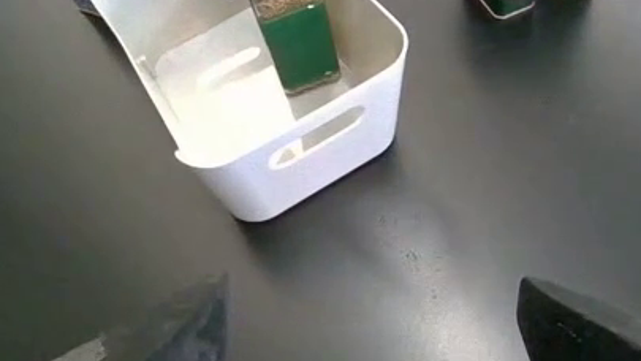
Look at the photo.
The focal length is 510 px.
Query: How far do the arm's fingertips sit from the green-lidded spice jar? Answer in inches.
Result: 10
